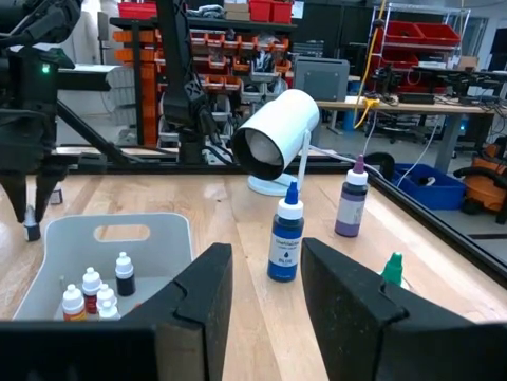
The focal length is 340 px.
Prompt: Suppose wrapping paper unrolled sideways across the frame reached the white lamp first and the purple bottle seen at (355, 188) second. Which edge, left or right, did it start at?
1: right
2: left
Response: 2: left

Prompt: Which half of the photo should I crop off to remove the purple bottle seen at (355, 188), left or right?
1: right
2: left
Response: 1: right

